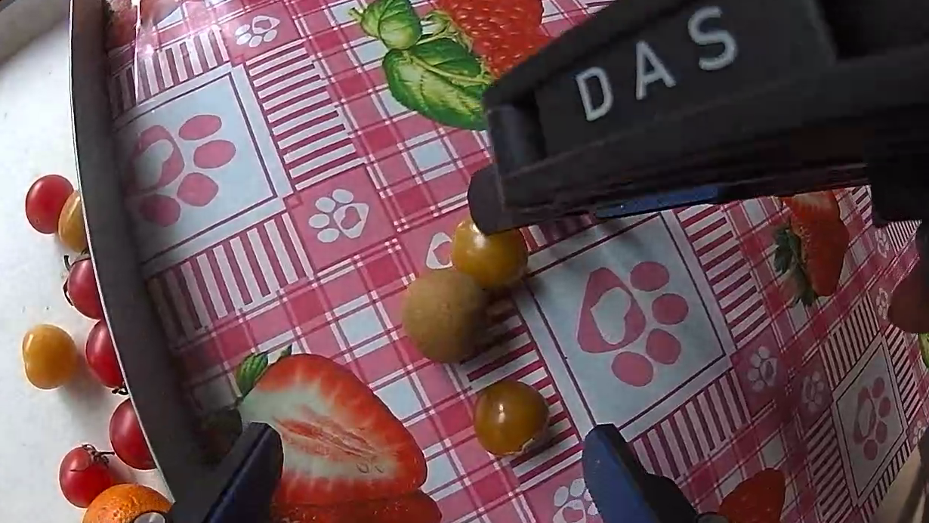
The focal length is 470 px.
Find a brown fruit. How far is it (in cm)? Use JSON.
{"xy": [442, 304], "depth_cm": 12.6}
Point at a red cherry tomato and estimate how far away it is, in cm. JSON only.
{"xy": [47, 196], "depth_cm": 11.9}
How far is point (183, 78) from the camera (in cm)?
15.2
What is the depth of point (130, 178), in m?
0.143
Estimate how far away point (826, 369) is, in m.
0.161
